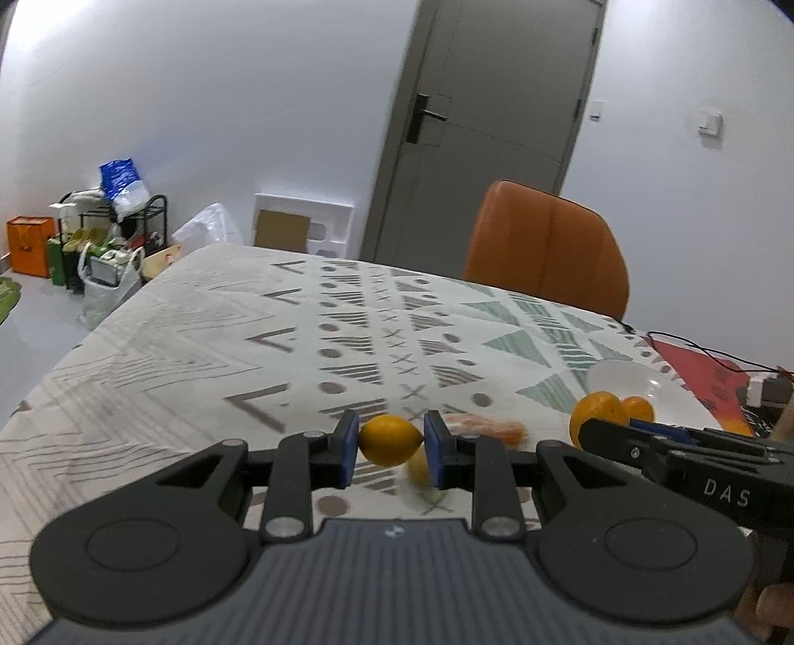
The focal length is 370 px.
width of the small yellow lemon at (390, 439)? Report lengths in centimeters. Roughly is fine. Around 2 cm across.
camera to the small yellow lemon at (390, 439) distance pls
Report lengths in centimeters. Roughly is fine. Looks like 13 cm.
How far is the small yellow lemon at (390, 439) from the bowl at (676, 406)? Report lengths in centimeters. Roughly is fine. About 38 cm, straight-line.
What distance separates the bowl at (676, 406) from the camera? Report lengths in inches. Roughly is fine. Somewhere near 13 in.
